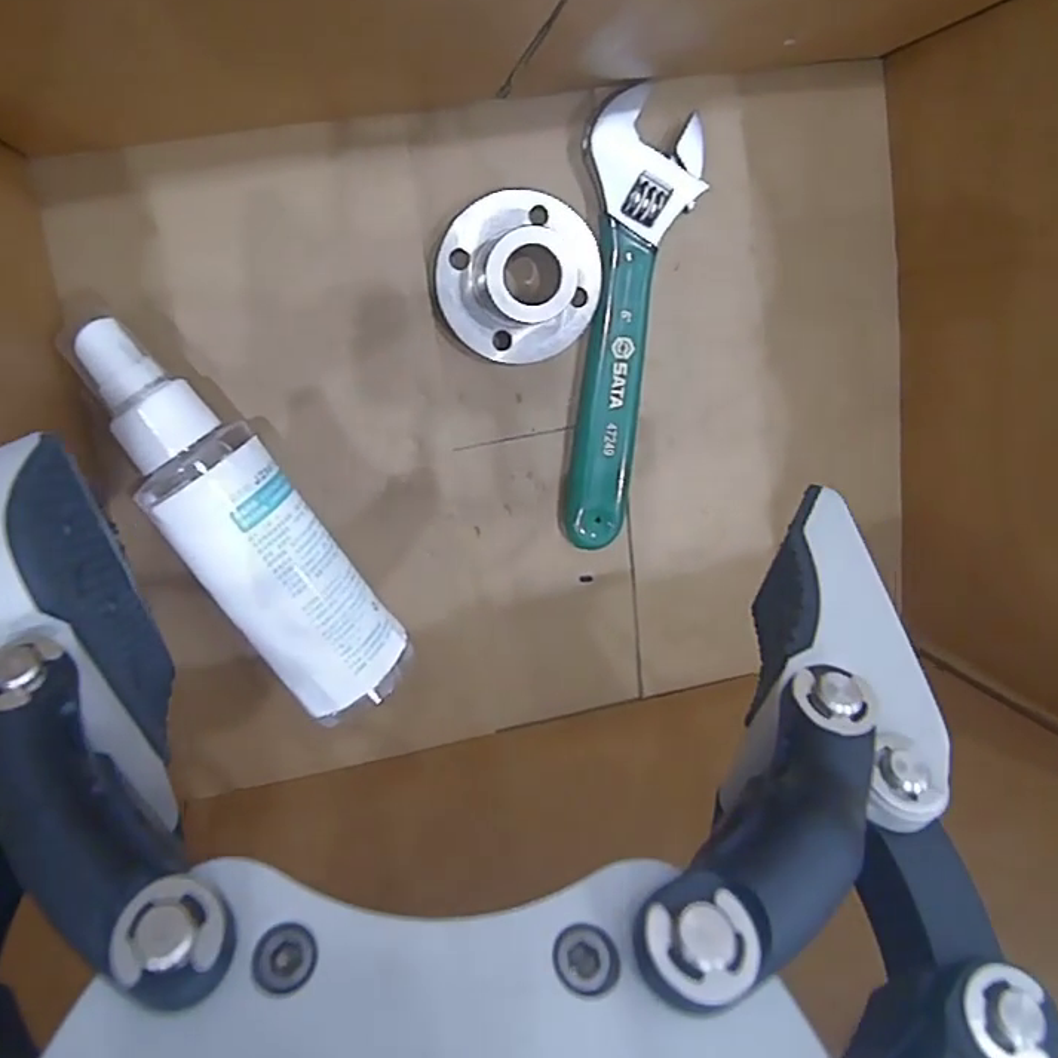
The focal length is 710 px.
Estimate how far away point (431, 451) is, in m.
0.246
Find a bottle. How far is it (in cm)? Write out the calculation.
Location: (214, 493)
Endpoints: (81, 326), (382, 700)
Span in the image = √((382 − 81)² + (700 − 326)²) = 480 px
Real span ≈ 13.5 cm
Depth = focal length × real span / span in the image = 710 × 13.5 / 480 = 20.0 cm
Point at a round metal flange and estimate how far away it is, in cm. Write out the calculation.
Location: (518, 264)
Endpoints: (516, 189), (516, 364)
Span in the image = 364 − 189 = 175 px
Real span ≈ 5.5 cm
Depth = focal length × real span / span in the image = 710 × 5.5 / 175 = 22.3 cm
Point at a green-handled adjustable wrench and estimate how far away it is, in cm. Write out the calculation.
Location: (650, 189)
Endpoints: (622, 527), (648, 143)
Span in the image = √((648 − 622)² + (527 − 143)²) = 385 px
Real span ≈ 12.9 cm
Depth = focal length × real span / span in the image = 710 × 12.9 / 385 = 23.8 cm
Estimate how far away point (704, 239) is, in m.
0.243
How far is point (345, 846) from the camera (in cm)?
22.2
